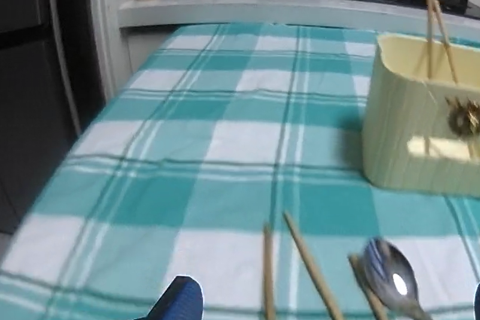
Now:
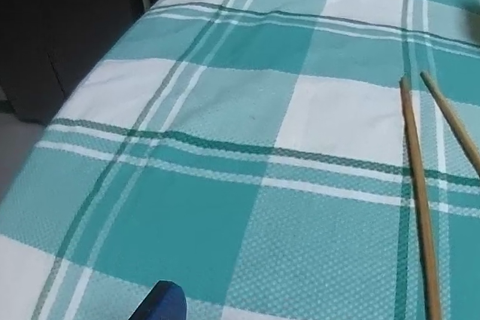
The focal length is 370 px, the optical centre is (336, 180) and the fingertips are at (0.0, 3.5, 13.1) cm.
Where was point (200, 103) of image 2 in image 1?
[105, 261]
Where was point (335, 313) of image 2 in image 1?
out of view
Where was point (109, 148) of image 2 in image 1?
[41, 301]
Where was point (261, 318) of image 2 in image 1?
out of view
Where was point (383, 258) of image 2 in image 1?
out of view
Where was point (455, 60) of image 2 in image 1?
[319, 193]
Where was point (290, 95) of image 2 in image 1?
[172, 250]
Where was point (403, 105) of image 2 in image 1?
[264, 251]
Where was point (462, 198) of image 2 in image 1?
out of view
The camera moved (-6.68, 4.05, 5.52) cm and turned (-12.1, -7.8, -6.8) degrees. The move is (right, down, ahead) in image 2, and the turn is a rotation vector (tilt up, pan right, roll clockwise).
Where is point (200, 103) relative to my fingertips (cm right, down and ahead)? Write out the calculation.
Match in image 1: (105, 261)
Lens distortion: too large to triangulate
Depth by eye ≈ 23.5 cm
Right of the camera ≈ -9.2 cm
Down from the camera ≈ -5.3 cm
From the fingertips = (right, down, depth) - fingertips = (-9.2, -5.3, 23.5) - (0.0, 3.5, 13.1) = (-9.2, -8.8, 10.4) cm
Between the fingers? no
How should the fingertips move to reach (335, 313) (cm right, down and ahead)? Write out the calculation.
Match in image 1: out of view, so can't triangulate
Depth by eye ≈ 15.8 cm
Right of the camera ≈ 0.0 cm
Down from the camera ≈ 6.0 cm
From the fingertips = (right, down, depth) - fingertips = (0.0, 6.0, 15.8) - (0.0, 3.5, 13.1) = (0.0, 2.5, 2.7) cm
Between the fingers? no
